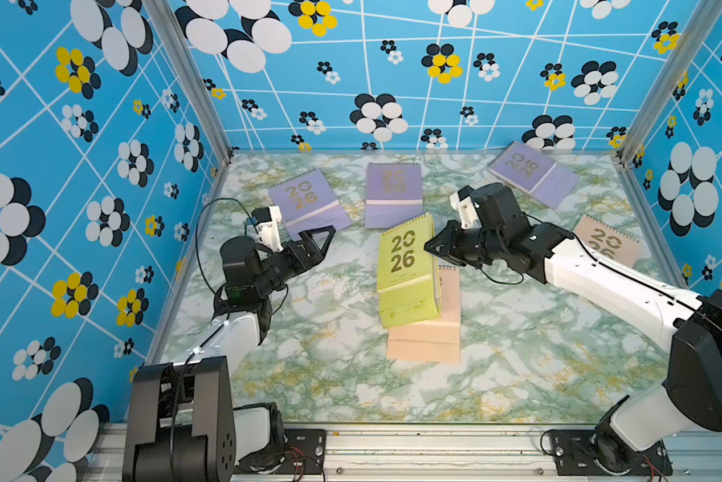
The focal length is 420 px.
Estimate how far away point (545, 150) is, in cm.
126.5
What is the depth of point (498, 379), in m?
0.832
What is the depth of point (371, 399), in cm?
81.5
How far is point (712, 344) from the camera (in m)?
0.431
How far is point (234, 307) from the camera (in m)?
0.674
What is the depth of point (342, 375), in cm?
84.2
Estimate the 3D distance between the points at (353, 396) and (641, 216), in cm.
85.3
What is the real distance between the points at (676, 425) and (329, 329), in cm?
62.3
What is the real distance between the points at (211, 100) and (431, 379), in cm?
88.6
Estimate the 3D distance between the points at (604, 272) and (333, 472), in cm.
58.0
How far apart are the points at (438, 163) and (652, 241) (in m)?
0.583
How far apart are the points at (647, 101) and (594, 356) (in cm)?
68.1
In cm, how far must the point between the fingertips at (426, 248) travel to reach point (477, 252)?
14.0
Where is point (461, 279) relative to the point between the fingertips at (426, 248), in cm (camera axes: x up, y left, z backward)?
-9.0, -9.0, -13.7
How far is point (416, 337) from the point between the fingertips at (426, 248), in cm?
20.2
